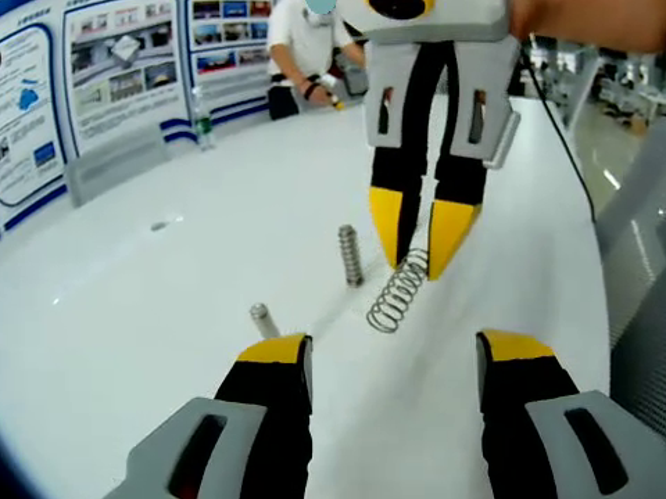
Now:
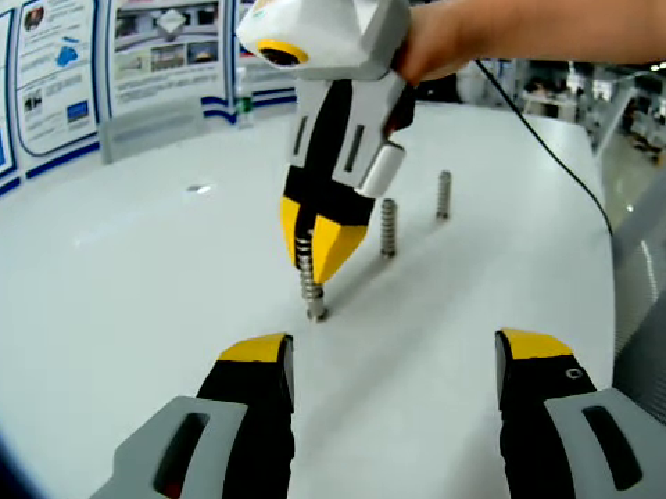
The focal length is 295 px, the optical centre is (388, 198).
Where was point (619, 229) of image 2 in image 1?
[604, 212]
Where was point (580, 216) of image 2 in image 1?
[567, 204]
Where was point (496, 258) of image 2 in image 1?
[473, 266]
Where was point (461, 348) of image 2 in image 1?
[443, 378]
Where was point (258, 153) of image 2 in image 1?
[221, 175]
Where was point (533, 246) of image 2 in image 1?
[513, 245]
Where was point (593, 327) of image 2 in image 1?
[586, 332]
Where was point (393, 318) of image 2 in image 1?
[367, 352]
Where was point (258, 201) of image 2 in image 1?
[221, 232]
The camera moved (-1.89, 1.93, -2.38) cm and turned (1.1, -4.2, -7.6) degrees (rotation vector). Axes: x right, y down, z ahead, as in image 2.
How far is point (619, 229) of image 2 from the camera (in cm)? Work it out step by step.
Same point in image 1: (604, 212)
Lens distortion: too large to triangulate
Depth ≈ 30.4 cm
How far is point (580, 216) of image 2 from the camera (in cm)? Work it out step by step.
Same point in image 1: (567, 204)
Lens distortion: too large to triangulate
Depth ≈ 35.9 cm
